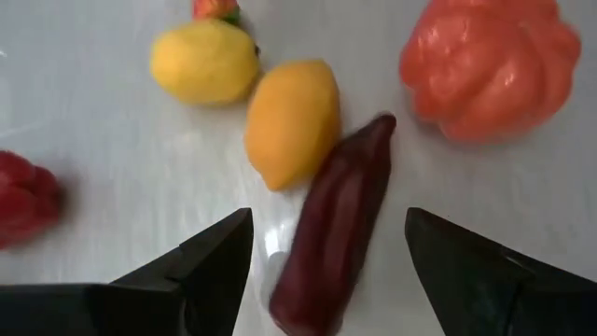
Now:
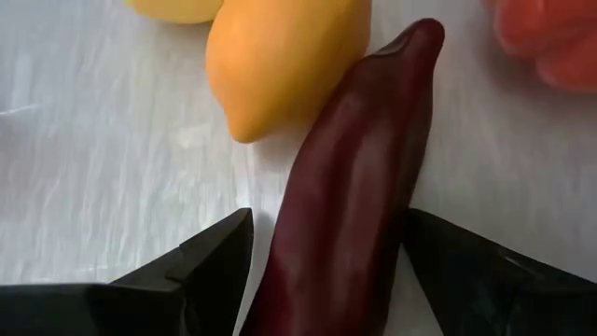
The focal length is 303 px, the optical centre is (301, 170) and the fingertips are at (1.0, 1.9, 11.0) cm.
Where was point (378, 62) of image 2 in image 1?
[355, 139]
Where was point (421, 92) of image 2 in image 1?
[382, 155]
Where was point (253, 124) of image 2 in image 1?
[281, 182]
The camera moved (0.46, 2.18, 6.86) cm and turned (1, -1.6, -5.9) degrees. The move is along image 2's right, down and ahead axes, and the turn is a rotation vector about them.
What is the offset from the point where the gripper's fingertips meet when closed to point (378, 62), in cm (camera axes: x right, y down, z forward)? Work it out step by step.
In image 1: (355, 139)
Lens distortion: small
With the camera's turn undone = (355, 139) rotated by (-1, 1.6, 5.9) degrees = (366, 150)
Parallax in y = 150 - 62 = 88 px
Pixels from centre = 150 - 170 = -20 px
Depth = (focal length * move down - pixels from centre * move ahead) / parallax = (303 * 2.18 - (-20) * 6.86) / 88 = (660.54 - (-137.2)) / 88 = 797.74 / 88 = 9.1 cm
Right of the camera = (x - centre x) * depth / focal length = (378 - 301) * 9.1 / 303 = 2.3 cm
Down from the camera = (y - centre y) * depth / focal length = (62 - 170) * 9.1 / 303 = -3.2 cm
From the fingertips = (right, down, depth) - fingertips = (2.3, -3.2, 9.1) - (1.0, 1.9, 11.0) = (1.3, -5.1, -1.9) cm
Would the fingertips close on that exact spot? no
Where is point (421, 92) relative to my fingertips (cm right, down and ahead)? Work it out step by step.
In image 1: (382, 155)
Lens distortion: small
With the camera's turn undone = (382, 155) rotated by (-1, 1.6, 5.9) degrees = (392, 169)
Parallax in y = 169 - 92 = 77 px
Pixels from centre = 169 - 170 = -1 px
Depth = (focal length * move down - pixels from centre * move ahead) / parallax = (303 * 2.18 - (-1) * 6.86) / 77 = (660.54 - (-6.86)) / 77 = 667.4 / 77 = 8.7 cm
Right of the camera = (x - centre x) * depth / focal length = (421 - 301) * 8.7 / 303 = 3.4 cm
Down from the camera = (y - centre y) * depth / focal length = (92 - 170) * 8.7 / 303 = -2.2 cm
From the fingertips = (right, down, depth) - fingertips = (3.4, -2.2, 8.7) - (1.0, 1.9, 11.0) = (2.4, -4.1, -2.3) cm
Would the fingertips close on that exact spot? no
